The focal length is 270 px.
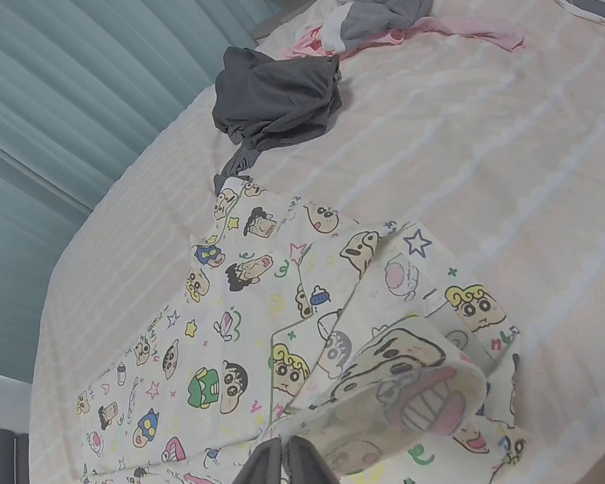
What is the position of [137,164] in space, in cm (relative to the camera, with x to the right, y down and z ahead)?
(-67.4, -34.9, 100.8)

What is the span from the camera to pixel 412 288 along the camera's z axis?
8.84 inches

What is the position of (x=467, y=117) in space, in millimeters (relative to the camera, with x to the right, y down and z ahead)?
(206, -163, 308)

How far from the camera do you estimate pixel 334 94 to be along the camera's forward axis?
1.410 feet

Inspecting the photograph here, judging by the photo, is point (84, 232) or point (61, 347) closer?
point (61, 347)

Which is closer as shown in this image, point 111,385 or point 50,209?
point 111,385

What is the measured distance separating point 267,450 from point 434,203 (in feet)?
0.88

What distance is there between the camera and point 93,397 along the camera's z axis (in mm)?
341

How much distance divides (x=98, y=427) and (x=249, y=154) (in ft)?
1.81

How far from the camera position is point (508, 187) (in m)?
0.24

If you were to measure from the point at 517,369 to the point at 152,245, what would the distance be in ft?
1.96

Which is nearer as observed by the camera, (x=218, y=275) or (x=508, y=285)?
(x=508, y=285)

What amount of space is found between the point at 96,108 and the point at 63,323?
1.06 metres

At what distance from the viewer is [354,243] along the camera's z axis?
0.25m

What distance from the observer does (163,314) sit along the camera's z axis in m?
0.36

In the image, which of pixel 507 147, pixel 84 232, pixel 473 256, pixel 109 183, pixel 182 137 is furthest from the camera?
pixel 109 183

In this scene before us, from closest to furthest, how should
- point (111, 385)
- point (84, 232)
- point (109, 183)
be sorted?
1. point (111, 385)
2. point (84, 232)
3. point (109, 183)

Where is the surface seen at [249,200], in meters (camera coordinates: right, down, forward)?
(-0.076, -0.060, 0.387)

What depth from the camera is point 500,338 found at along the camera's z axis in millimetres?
170

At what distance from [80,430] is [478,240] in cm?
68.2

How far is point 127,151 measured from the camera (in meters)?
1.26

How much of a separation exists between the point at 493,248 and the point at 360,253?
0.12 metres

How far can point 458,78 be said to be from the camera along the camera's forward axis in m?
0.36
